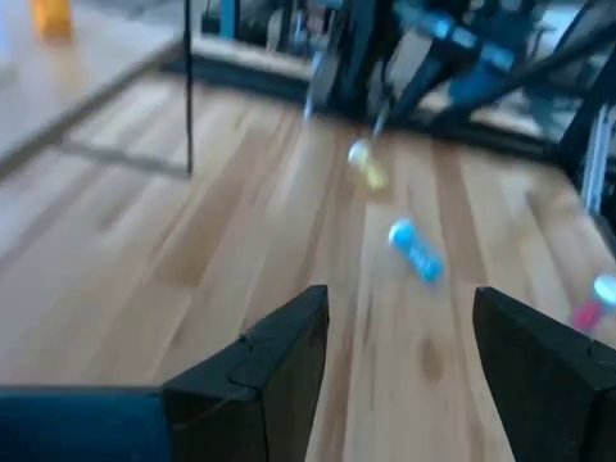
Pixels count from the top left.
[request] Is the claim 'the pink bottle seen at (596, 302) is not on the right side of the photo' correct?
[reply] No.
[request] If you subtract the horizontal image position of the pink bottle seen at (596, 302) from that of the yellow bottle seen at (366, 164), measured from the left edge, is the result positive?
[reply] No.
